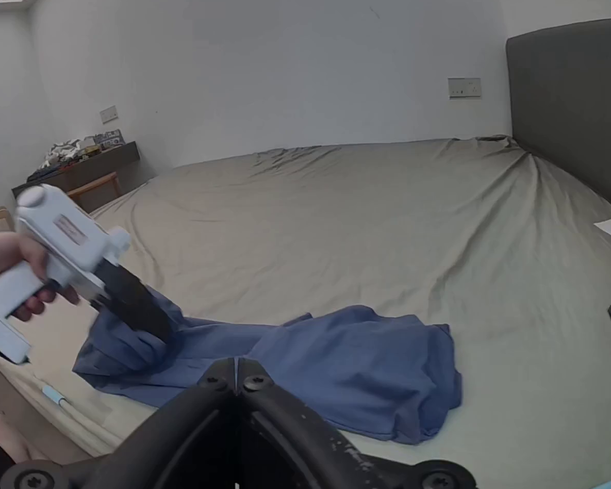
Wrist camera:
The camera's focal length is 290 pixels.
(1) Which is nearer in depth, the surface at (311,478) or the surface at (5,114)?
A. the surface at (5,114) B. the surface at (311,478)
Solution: B
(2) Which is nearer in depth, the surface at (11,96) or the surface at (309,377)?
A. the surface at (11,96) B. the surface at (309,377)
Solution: B
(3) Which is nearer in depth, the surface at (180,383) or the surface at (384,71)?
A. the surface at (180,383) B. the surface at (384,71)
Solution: A
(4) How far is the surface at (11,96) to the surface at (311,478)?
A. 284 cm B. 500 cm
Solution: A
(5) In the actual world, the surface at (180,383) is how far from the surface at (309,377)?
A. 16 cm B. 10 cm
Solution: A
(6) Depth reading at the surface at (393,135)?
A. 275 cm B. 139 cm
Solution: B
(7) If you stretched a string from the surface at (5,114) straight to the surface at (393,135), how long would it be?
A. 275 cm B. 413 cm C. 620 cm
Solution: A
